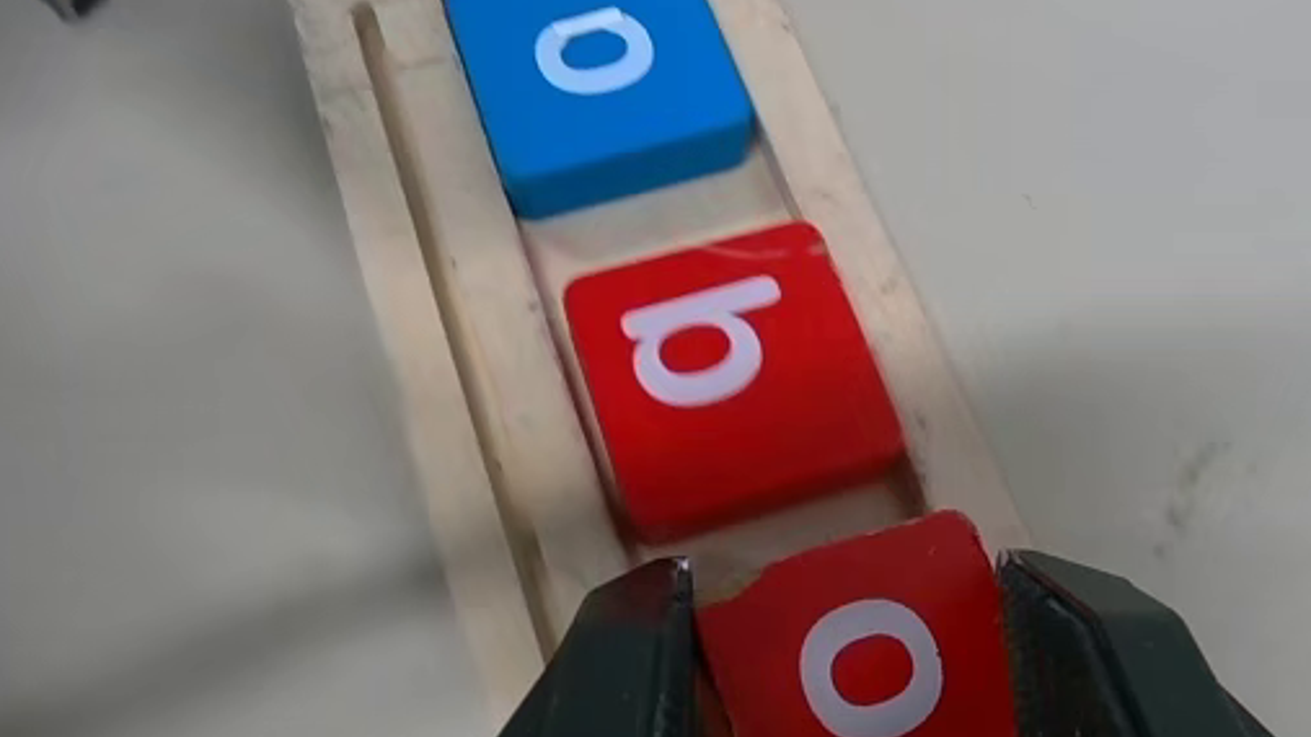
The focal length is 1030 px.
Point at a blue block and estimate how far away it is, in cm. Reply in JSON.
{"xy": [601, 71], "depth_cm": 12.3}
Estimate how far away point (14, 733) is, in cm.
10.3
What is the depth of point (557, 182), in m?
0.120
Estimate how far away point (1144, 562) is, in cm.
11.6
